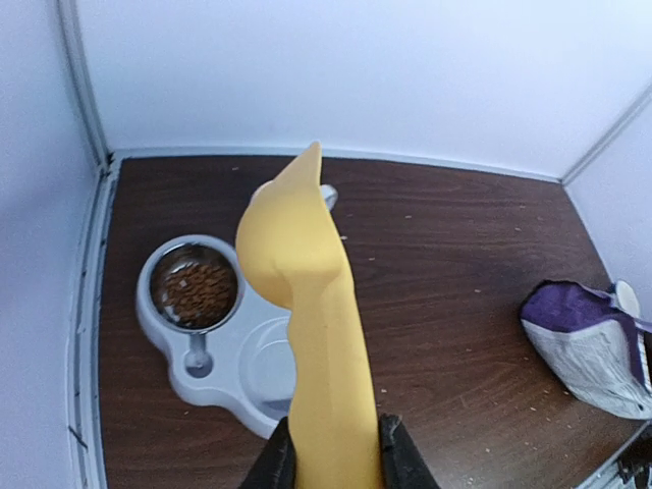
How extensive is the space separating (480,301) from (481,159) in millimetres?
379

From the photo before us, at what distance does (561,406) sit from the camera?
487mm

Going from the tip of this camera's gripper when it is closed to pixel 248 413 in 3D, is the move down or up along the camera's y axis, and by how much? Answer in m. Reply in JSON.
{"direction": "down", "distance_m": 0.115}

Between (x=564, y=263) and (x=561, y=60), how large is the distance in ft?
1.476

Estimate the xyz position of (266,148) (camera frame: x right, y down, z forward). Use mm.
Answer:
(-124, -192, 591)

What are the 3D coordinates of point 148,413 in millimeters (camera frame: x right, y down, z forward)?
(-221, 187, 335)

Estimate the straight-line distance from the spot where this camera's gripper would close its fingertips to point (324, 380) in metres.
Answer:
0.021

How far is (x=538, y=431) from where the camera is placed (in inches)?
17.82

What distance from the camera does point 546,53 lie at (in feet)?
1.619

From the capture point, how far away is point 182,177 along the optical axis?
0.511 metres

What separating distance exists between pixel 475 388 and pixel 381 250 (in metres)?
0.265

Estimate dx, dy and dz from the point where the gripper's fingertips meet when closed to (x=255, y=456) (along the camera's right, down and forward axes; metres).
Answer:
(-0.095, 0.184, 0.254)

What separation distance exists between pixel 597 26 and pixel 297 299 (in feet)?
2.522

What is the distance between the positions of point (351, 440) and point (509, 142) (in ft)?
2.672

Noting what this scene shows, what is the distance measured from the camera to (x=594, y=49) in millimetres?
480

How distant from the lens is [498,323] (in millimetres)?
537

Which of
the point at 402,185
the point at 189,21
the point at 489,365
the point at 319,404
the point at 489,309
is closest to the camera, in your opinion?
the point at 319,404

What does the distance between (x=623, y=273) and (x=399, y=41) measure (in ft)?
2.766

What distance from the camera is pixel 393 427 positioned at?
0.270 feet

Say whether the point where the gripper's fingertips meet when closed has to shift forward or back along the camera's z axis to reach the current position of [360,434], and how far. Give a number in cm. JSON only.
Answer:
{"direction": "back", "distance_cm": 1.7}

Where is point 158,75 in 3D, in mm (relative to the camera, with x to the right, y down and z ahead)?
(-264, -267, 418)

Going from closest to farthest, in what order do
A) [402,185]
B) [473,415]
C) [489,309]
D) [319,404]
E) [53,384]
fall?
[319,404] → [53,384] → [473,415] → [489,309] → [402,185]

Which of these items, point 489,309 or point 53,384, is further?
point 489,309

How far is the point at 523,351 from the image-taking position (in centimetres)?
52.2

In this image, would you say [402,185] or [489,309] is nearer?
[489,309]

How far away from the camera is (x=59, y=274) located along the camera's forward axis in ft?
1.174

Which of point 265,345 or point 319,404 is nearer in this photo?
point 319,404
